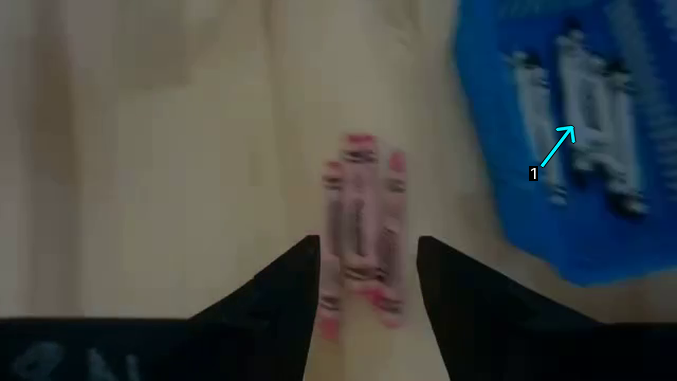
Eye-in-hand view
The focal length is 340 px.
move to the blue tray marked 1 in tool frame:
Right 11 centimeters, up 3 centimeters, forward 9 centimeters.
